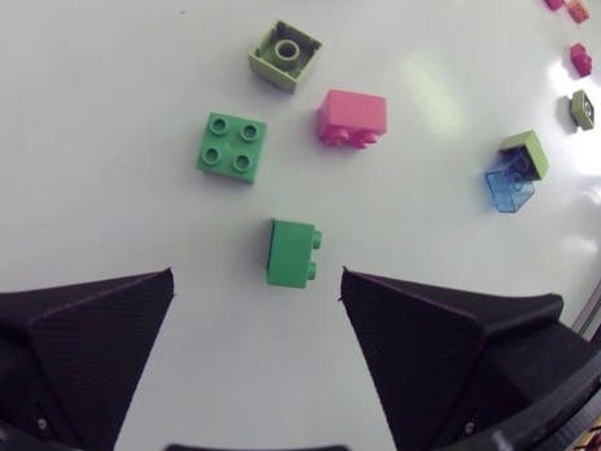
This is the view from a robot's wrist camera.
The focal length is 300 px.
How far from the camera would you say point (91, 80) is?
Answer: 146 millimetres
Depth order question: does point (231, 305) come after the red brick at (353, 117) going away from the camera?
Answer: Yes
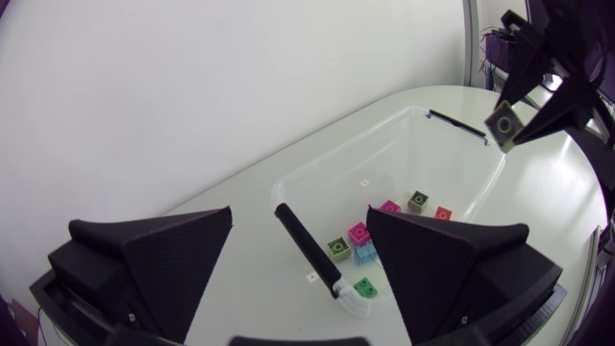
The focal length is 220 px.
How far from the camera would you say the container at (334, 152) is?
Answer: 283 millimetres
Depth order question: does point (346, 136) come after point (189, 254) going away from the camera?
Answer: Yes
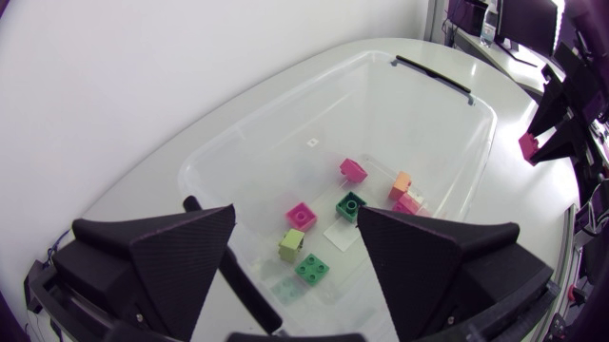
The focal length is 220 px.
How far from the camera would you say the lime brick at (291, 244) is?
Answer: 240 millimetres
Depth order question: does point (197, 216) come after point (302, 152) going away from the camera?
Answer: No
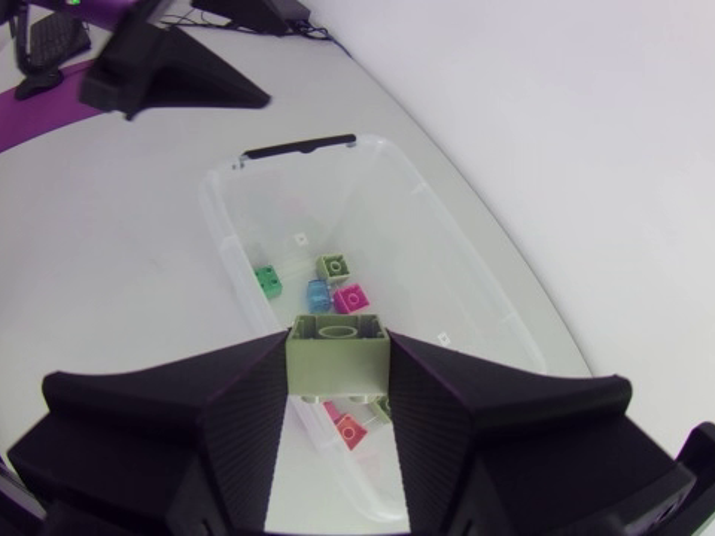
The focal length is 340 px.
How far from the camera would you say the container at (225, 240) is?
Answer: 210 millimetres
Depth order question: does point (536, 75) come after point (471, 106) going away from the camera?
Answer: No
